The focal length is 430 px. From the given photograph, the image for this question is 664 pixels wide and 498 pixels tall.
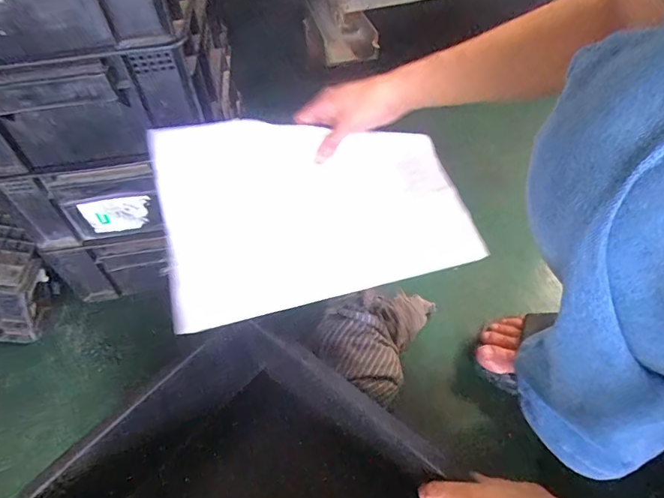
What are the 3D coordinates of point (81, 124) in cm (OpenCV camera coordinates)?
(-23.6, -11.7, 40.7)

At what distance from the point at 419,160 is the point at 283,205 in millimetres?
163

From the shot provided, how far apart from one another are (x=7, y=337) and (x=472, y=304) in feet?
1.972

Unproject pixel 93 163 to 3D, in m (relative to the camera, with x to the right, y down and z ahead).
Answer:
(-0.244, -0.087, 0.442)

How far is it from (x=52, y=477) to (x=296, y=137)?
37.5 centimetres

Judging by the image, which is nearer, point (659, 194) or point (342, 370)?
point (659, 194)

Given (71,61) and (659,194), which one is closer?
(659,194)

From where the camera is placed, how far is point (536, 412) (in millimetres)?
378

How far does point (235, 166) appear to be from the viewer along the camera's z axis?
44.2 cm

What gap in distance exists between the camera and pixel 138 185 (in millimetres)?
456

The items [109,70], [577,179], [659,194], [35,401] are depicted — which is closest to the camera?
[659,194]

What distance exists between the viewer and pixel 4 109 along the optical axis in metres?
0.377

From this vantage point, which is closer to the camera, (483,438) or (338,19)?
(483,438)

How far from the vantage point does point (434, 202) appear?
46.3 cm

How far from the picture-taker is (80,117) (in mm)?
400

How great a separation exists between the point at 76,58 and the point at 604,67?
0.385 meters

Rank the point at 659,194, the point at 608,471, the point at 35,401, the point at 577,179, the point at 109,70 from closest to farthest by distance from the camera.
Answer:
the point at 659,194 < the point at 577,179 < the point at 608,471 < the point at 109,70 < the point at 35,401

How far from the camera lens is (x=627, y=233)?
149 millimetres

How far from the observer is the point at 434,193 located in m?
0.468

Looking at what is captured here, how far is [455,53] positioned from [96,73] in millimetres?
320

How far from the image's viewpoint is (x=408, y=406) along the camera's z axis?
0.495 m

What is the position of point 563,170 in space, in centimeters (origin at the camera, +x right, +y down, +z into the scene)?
(9.0, -3.1, 16.9)

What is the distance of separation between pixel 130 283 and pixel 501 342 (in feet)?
1.538
